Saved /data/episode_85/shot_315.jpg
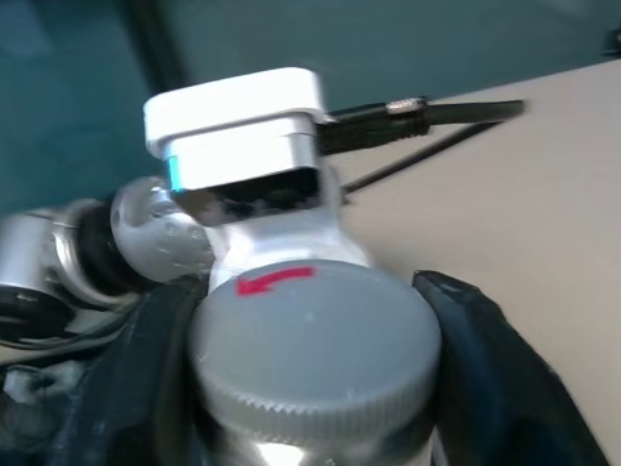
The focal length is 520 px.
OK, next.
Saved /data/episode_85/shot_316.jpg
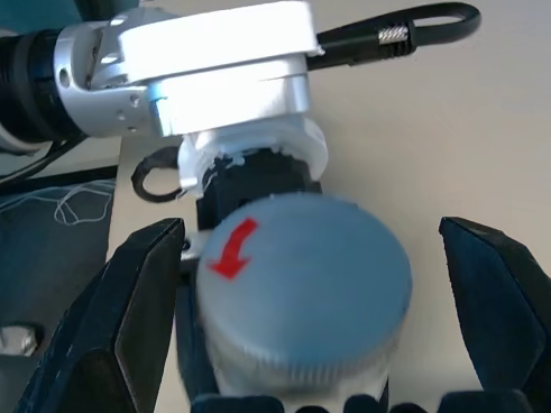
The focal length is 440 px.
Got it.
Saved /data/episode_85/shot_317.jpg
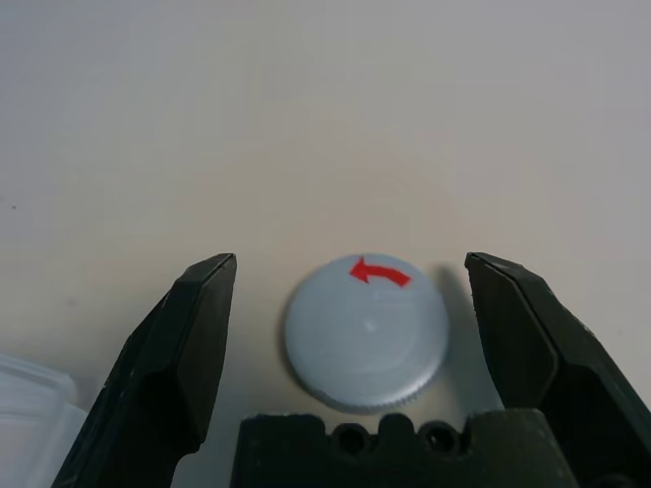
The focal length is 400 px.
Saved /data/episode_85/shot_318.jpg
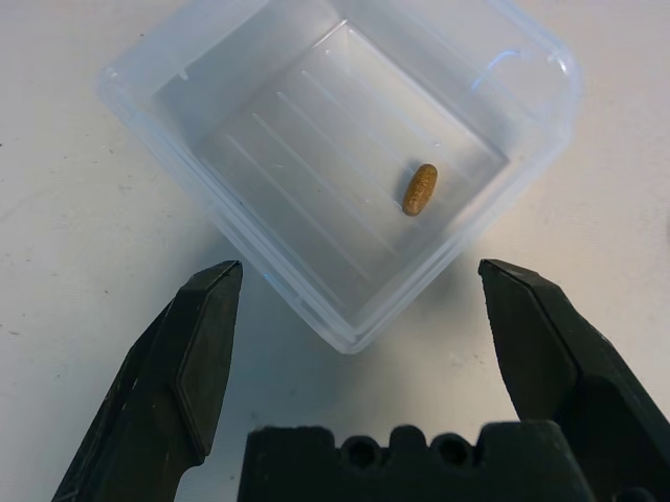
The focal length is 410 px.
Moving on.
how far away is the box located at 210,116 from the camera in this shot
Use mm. 164 mm.
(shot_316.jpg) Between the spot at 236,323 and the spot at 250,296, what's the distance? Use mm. 8 mm.
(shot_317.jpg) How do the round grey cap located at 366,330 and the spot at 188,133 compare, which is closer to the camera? The round grey cap located at 366,330.
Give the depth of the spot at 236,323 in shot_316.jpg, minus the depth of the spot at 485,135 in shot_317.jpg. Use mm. -66 mm.
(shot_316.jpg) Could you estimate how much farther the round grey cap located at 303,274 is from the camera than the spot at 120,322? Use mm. 27 mm.
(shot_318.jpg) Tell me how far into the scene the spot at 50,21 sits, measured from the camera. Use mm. 179 mm.
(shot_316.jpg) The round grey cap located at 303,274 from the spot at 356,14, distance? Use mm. 509 mm.
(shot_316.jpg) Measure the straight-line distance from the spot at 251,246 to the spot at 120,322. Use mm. 42 mm.
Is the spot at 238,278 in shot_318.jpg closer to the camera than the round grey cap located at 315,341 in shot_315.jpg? No.
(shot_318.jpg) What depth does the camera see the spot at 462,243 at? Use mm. 147 mm.
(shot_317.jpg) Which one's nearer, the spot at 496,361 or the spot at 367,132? The spot at 496,361.
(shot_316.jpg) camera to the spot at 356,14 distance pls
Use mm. 539 mm.
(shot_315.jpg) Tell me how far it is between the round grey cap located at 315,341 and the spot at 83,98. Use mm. 1181 mm.
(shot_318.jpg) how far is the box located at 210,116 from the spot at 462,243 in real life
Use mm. 109 mm.
